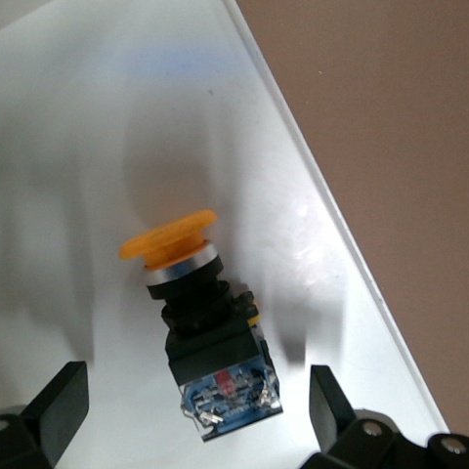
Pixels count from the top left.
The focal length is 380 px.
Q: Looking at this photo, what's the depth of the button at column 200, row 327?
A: Roughly 14.3 cm
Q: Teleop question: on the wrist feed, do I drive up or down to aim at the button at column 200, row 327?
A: Up
